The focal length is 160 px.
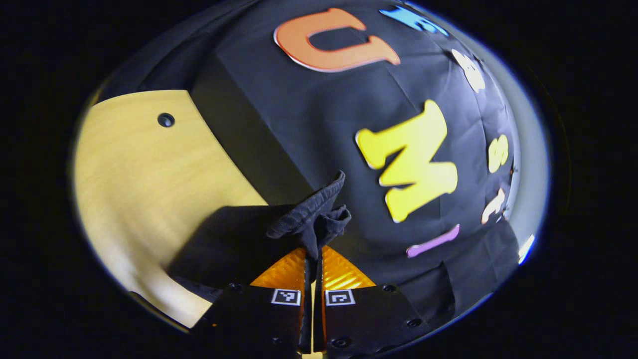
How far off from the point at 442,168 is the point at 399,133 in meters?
0.206

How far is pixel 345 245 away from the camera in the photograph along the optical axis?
1.764ft

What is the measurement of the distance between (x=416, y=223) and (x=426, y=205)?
0.088 m

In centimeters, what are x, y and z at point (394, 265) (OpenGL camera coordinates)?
(37.7, -46.4, -62.7)

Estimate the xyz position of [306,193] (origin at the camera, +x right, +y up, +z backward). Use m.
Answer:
(-0.030, -0.034, -0.429)

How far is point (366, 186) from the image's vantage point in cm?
41.4

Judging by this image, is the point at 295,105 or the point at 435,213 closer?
the point at 295,105

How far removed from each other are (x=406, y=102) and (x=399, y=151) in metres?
0.153

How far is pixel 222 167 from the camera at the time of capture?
383mm

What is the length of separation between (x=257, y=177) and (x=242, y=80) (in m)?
0.308

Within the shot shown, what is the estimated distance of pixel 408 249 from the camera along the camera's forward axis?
0.561 metres

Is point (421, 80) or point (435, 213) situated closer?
point (421, 80)

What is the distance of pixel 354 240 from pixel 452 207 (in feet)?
1.393

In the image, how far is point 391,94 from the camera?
1.021 ft

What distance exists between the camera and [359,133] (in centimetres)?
35.5

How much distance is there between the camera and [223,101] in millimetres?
313

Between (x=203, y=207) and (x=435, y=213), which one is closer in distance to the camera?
(x=203, y=207)

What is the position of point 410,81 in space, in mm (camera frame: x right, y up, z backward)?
(247, 304, -286)

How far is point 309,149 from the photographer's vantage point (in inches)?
14.66

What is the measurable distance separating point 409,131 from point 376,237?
1.333 feet

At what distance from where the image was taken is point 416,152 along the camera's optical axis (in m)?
0.370
